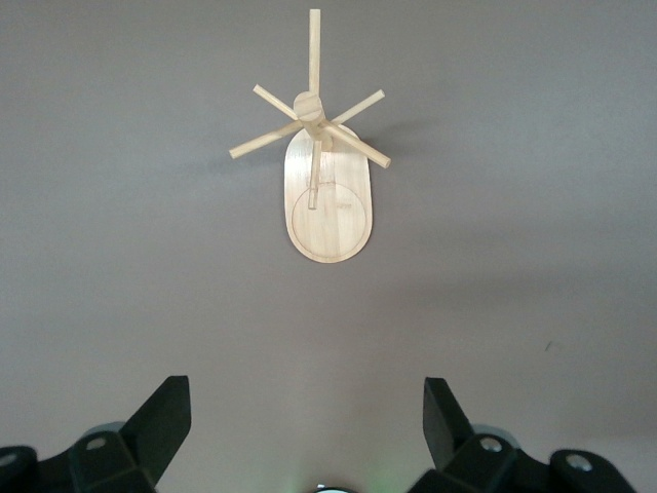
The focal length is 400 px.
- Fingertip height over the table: 19.4 inches
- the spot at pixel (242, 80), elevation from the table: 0.0 inches
